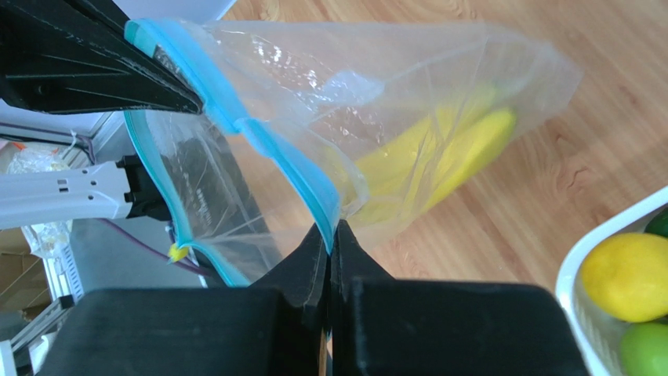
Quick one: depth of the surface at (139, 44) (centimeters)?

15.3 centimetres

What's the camera depth reading for the surface at (38, 182) (centimeters)?

37.4 centimetres

Can you see whether the surface at (649, 283) or the surface at (112, 227) is farther from the camera?

the surface at (112, 227)

Depth of the surface at (56, 125) from the viewer (centimeters)?

67.6 centimetres

how far away is the surface at (73, 122) from the camera in this shot
Report lengths in centimeters.

69.3 centimetres

What's the range from the camera to the surface at (534, 154) (centimeters)?

35.8 centimetres

